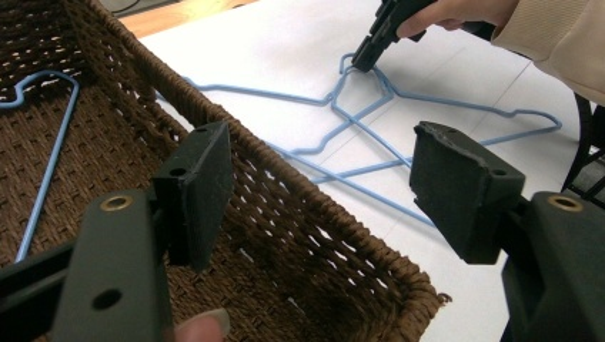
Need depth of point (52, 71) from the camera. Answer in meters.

approx. 0.305 m

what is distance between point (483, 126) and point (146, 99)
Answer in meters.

approx. 0.374 m

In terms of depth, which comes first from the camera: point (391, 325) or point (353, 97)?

point (391, 325)

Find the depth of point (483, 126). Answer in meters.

approx. 0.382 m

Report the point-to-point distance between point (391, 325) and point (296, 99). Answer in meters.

approx. 0.294 m

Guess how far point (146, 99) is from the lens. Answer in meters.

approx. 0.244 m

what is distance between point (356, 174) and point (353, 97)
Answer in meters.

approx. 0.122 m

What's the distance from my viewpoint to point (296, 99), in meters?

approx. 0.367 m

